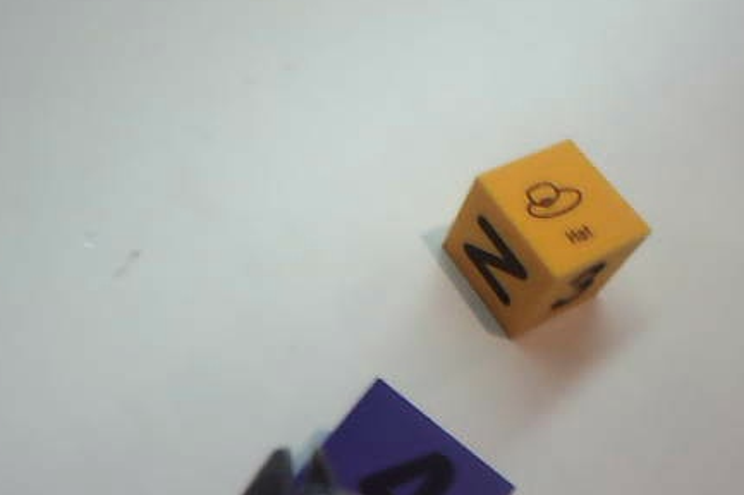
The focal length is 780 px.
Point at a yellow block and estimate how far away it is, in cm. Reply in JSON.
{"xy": [543, 227], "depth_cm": 28.7}
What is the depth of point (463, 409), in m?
0.289
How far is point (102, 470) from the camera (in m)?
0.252
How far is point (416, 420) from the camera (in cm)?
23.1
